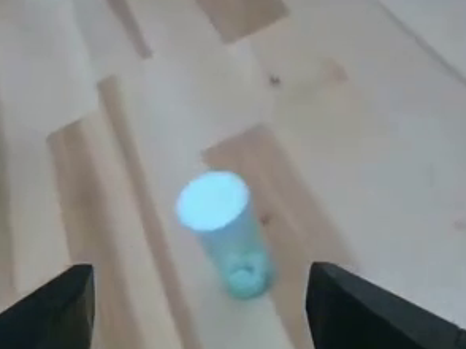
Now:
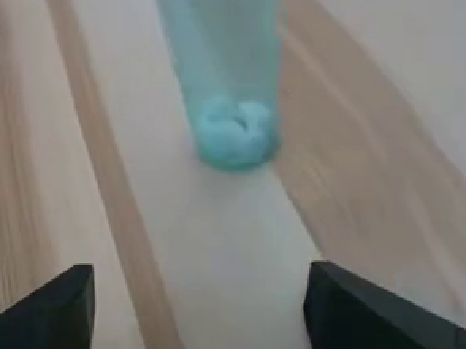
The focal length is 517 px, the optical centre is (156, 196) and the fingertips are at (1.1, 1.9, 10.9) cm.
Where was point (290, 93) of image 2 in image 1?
[279, 244]
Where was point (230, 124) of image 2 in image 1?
[242, 272]
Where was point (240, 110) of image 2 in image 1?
[247, 261]
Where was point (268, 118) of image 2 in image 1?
[263, 263]
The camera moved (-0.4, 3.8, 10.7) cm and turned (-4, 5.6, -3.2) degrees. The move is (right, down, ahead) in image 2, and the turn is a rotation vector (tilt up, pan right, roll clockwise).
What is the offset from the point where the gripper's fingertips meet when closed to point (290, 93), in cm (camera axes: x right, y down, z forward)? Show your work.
In image 1: (279, 244)
Lens distortion: small
With the camera's turn undone = (279, 244) rotated by (4, -5.6, 3.2) degrees = (224, 212)
Disparity in y = 212 - 93 = 119 px
Pixels from centre = 212 - 196 = 16 px
Depth = (focal length · move down - pixels from centre · move ahead) / disparity = (517 · 3.8 - 16 · 10.7) / 119 = (1964.6 - 171.2) / 119 = 1793.4 / 119 = 15.1 cm
Right of the camera = (x - centre x) · depth / focal length = (290 - 156) · 15.1 / 517 = 3.9 cm
Down from the camera = (y - centre y) · depth / focal length = (93 - 196) · 15.1 / 517 = -3.0 cm
Offset = (right, down, depth) - fingertips = (3.9, -3.0, 15.1) - (1.1, 1.9, 10.9) = (2.8, -4.9, 4.2) cm
Between the fingers? no
